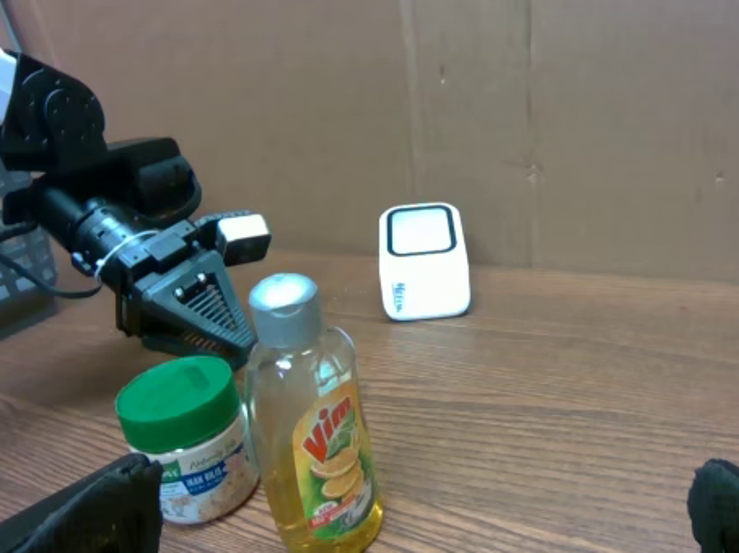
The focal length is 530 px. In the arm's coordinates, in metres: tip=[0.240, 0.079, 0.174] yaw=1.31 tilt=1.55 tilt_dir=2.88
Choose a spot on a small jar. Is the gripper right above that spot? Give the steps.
Small jar: at (178, 405)
Going straight down, the gripper lands: below the picture
Offset right in the picture ≈ -0.157 m
Offset up in the picture ≈ 0.169 m
Picture right, in the arm's axes = (cos(yaw), sin(yaw)) = (cos(1.31), sin(1.31)) = (0.258, 0.966)
Picture up, in the arm's axes = (-sin(yaw), cos(yaw)) = (-0.966, 0.258)
Move = offset right * picture right + offset up * picture up = -0.157 * (0.258, 0.966) + 0.169 * (-0.966, 0.258) = (-0.204, -0.108) m
Target = tip + move = (0.240, 0.079) + (-0.204, -0.108) = (0.036, -0.029) m
Distance to move = sqrt((-0.204)^2 + (-0.108)^2) = 0.231 m
Lined up (within 0.02 m)? 0.231 >= 0.02, so no
